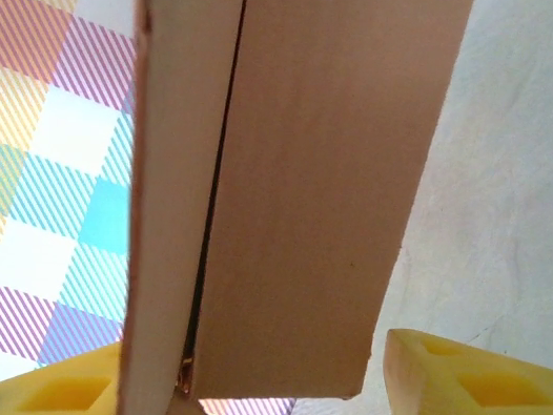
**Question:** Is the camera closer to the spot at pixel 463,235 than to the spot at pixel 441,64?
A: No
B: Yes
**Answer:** A

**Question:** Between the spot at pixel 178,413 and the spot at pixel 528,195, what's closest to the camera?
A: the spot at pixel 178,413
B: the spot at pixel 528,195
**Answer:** A

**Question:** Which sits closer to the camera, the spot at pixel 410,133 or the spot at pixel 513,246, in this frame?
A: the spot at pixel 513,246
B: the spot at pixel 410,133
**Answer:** B

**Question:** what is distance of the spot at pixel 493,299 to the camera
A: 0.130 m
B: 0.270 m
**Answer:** B

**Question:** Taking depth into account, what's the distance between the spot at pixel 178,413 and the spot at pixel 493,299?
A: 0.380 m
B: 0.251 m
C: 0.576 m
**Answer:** B

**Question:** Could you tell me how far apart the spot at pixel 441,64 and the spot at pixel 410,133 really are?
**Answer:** 0.014 m

